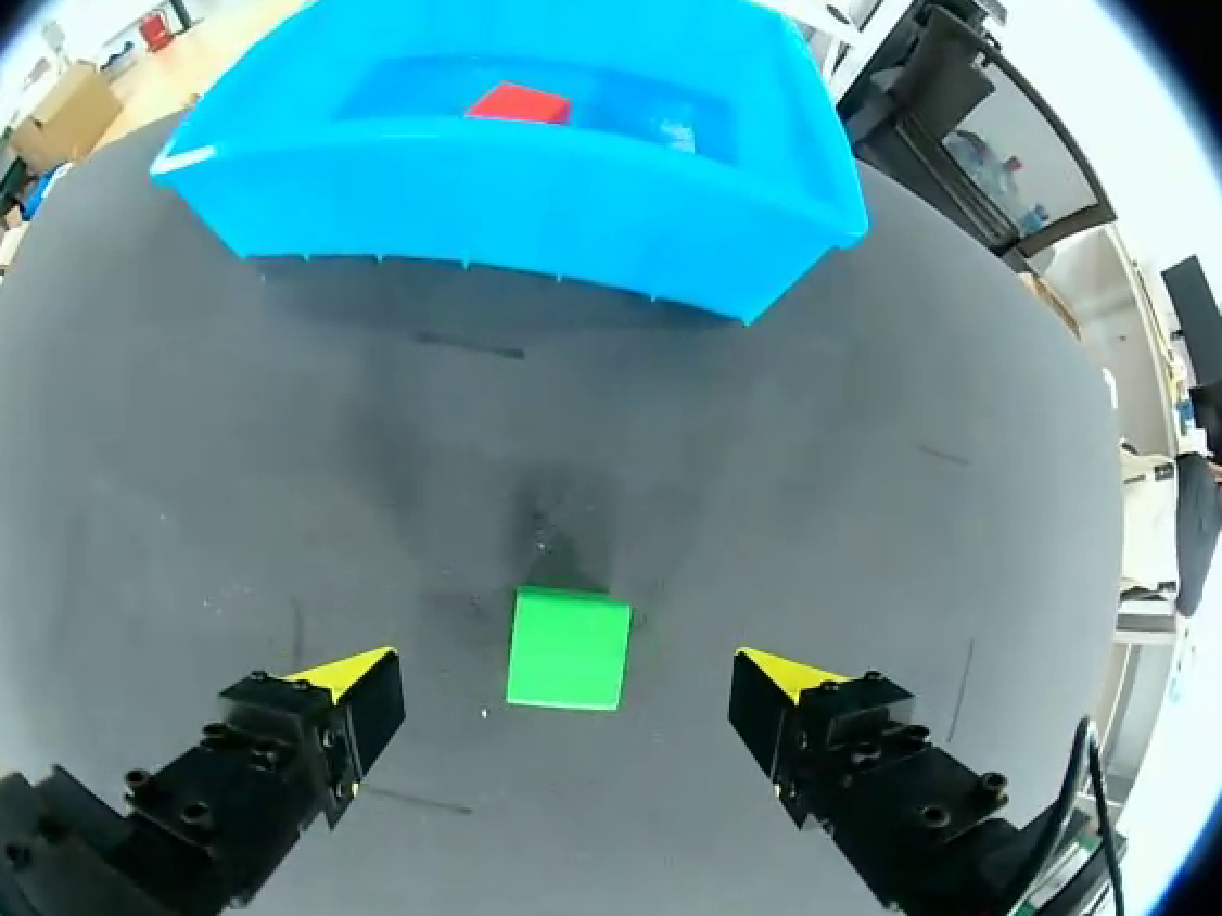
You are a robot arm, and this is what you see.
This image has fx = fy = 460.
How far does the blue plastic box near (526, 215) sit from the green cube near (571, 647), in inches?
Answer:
4.7 in
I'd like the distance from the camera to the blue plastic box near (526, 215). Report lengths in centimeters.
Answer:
11.6 cm
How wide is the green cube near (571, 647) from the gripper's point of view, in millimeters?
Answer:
28 mm
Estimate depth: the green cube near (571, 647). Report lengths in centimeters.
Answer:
10.8 cm
